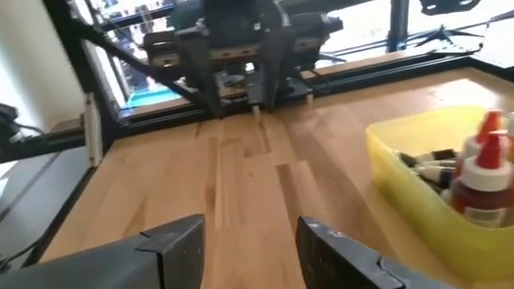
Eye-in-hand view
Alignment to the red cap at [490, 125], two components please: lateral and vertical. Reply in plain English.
188 millimeters to the right and 7 millimeters up, then it's aligned.
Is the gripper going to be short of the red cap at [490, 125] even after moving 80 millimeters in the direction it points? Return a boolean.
True
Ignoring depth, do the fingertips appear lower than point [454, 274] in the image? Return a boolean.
False.
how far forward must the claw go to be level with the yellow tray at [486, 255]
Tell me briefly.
103 millimeters or so.
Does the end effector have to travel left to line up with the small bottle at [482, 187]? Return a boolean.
False
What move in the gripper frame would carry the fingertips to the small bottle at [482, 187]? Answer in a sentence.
The hand-frame displacement from the fingertips to the small bottle at [482, 187] is 171 millimeters to the right, 32 millimeters down and 111 millimeters forward.
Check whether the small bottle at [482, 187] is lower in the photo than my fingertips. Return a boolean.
False.
